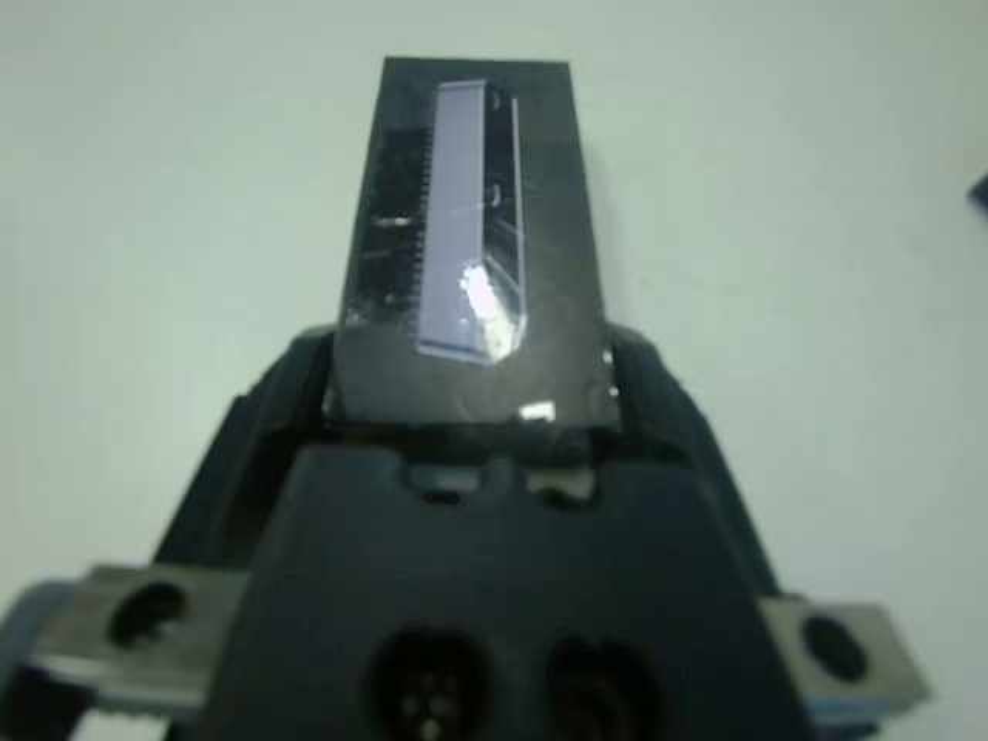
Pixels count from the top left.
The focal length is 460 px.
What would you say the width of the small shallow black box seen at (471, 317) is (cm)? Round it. 5 cm
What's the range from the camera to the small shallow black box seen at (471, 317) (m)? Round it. 0.09 m
